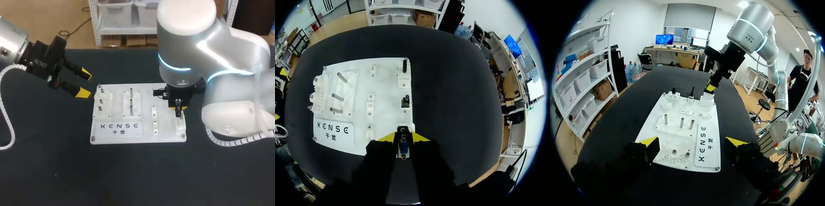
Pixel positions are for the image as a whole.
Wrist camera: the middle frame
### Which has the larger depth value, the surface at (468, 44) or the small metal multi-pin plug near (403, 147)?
The surface at (468, 44)

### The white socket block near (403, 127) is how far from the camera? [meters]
0.116 meters

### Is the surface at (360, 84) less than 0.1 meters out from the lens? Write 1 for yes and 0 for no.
0

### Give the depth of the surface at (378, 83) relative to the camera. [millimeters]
207 millimeters

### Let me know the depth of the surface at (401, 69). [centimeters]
20.1 centimeters

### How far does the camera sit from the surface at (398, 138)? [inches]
4.1 inches

